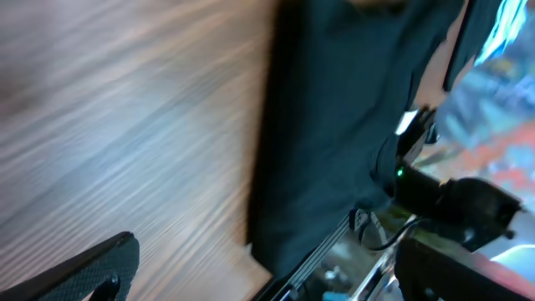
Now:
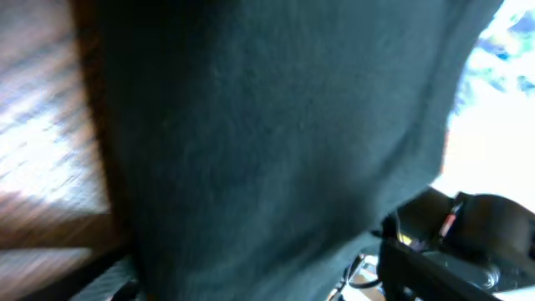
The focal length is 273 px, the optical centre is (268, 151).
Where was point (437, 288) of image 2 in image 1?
on the gripper
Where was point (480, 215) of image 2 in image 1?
[461, 188]
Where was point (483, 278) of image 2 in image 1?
[463, 233]
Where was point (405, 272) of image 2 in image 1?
on the gripper
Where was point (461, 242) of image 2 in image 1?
[446, 205]
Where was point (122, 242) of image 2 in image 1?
on the gripper
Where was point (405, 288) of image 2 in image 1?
on the gripper
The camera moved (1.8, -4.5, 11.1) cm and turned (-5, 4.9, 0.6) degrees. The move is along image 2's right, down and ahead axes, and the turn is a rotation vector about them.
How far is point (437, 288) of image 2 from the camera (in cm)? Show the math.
Same point in image 1: it moves with the camera, so can't triangulate
Depth by eye ~ 6.5 cm
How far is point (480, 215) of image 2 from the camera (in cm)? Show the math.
Same point in image 1: (461, 188)
Lens distortion: small
With the camera's turn undone = (461, 188) rotated by (5, -4.9, -0.6) degrees = (427, 161)
Disparity in y = 161 - 215 = -54 px
Pixels from centre = 161 - 151 = 10 px
Depth = (focal length * move down - pixels from centre * move ahead) / disparity = (273 * (-4.5) - 10 * 11.1) / (-54) = (-1228.5 - 111) / (-54) = -1339.5 / (-54) = 24.8 cm
